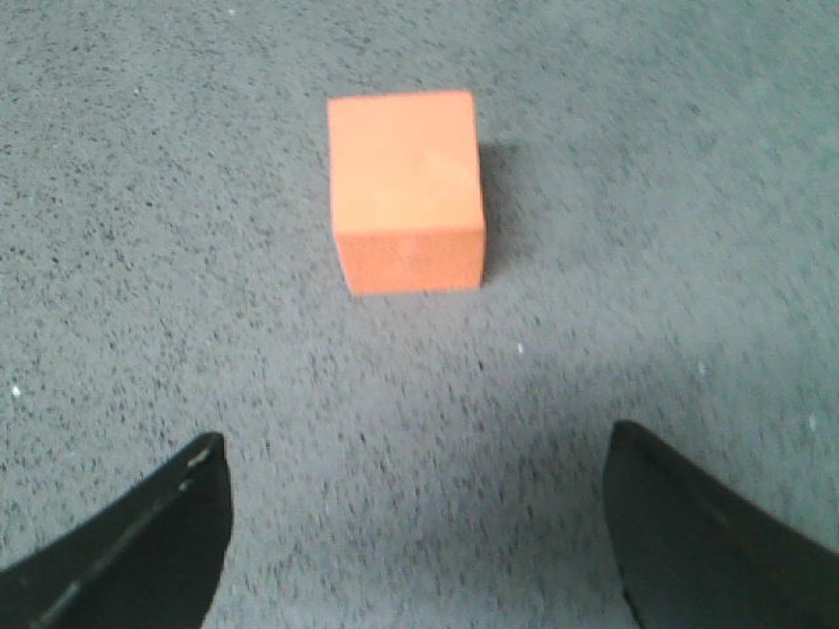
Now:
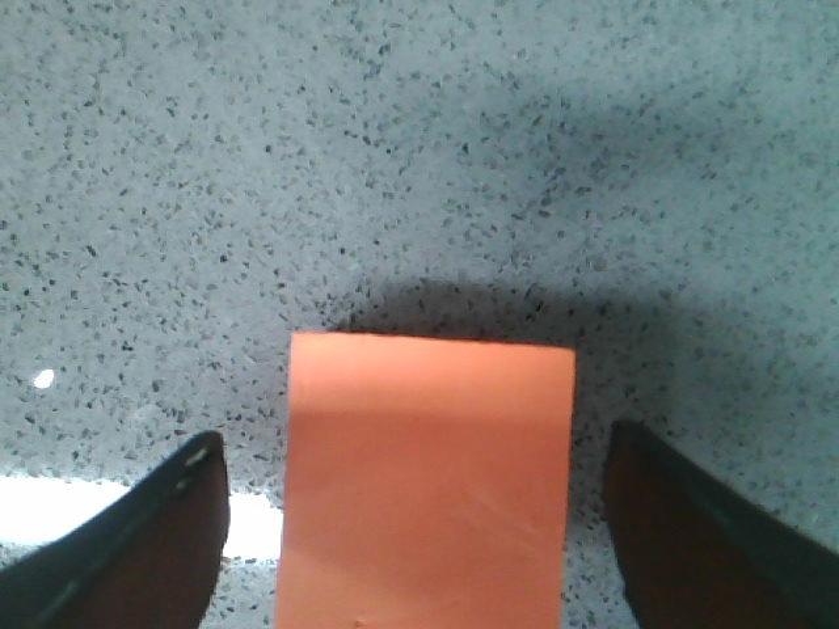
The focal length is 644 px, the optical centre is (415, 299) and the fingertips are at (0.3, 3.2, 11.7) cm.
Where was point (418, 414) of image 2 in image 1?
[397, 127]
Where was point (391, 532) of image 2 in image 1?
[389, 179]
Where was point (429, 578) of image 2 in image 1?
[411, 197]
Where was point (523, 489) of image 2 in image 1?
[454, 152]
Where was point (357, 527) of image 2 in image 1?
[371, 178]
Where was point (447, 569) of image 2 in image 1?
[420, 192]
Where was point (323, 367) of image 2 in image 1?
[346, 114]
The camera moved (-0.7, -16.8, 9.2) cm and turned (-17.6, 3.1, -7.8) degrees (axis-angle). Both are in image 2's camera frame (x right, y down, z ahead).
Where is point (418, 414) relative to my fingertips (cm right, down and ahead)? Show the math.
Match in image 1: (397, 127)
Lens distortion: small
With the camera's turn undone = (397, 127) rotated by (17.6, -3.1, 7.8) degrees = (399, -116)
Parallax in y = -116 − 414 = -530 px
Pixels from centre = -116 − 299 = -415 px
Depth = (focal length × move down − pixels from centre × move ahead) ÷ parallax = (644 × (-16.8) − (-415) × 9.2) ÷ (-530) = (-10819.2 − (-3818)) ÷ (-530) = -7001.2 ÷ (-530) = 13.2 cm
Right of the camera = (x − centre x) × depth ÷ focal length = (418 − 415) × 13.2 ÷ 644 = 0.1 cm
Down from the camera = (y − centre y) × depth ÷ focal length = (414 − 299) × 13.2 ÷ 644 = 2.4 cm
Offset = (right, down, depth) − fingertips = (0.1, 2.4, 13.2) − (0.3, 3.2, 11.7) = (-0.2, -0.8, 1.5) cm
If I closed now, would that point be between the fingertips? no
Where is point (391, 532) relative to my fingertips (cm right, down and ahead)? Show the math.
Match in image 1: (389, 179)
Lens distortion: small
With the camera's turn undone = (389, 179) rotated by (17.6, -3.1, 7.8) degrees = (382, -51)
Parallax in y = -51 − 532 = -583 px
Pixels from centre = -51 − 299 = -350 px
Depth = (focal length × move down − pixels from centre × move ahead) ÷ parallax = (644 × (-16.8) − (-350) × 9.2) ÷ (-583) = (-10819.2 − (-3220)) ÷ (-583) = -7599.2 ÷ (-583) = 13.0 cm
Right of the camera = (x − centre x) × depth ÷ focal length = (391 − 415) × 13.0 ÷ 644 = -0.5 cm
Down from the camera = (y − centre y) × depth ÷ focal length = (532 − 299) × 13.0 ÷ 644 = 4.7 cm
Offset = (right, down, depth) − fingertips = (-0.5, 4.7, 13.0) − (0.3, 3.2, 11.7) = (-0.8, 1.5, 1.3) cm
If I closed now, would that point be between the fingertips? no
